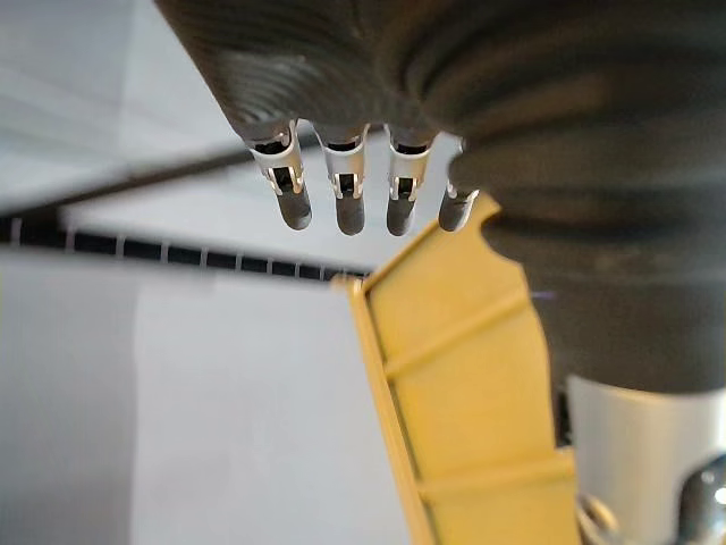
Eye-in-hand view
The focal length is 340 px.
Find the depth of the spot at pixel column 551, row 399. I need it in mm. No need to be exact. Depth: 68 millimeters.
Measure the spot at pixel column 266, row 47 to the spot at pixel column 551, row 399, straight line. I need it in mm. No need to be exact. It's about 90 millimeters.
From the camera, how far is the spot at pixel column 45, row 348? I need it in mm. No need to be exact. Roughly 564 millimeters from the viewpoint.
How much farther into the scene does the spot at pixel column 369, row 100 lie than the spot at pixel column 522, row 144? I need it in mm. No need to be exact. The spot at pixel column 369, row 100 is 25 millimeters farther back.
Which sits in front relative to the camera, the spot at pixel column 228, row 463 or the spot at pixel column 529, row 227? Pretty sure it's the spot at pixel column 529, row 227.
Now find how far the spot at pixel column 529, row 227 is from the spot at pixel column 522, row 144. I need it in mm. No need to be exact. Around 15 millimeters.
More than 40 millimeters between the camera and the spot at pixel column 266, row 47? Yes
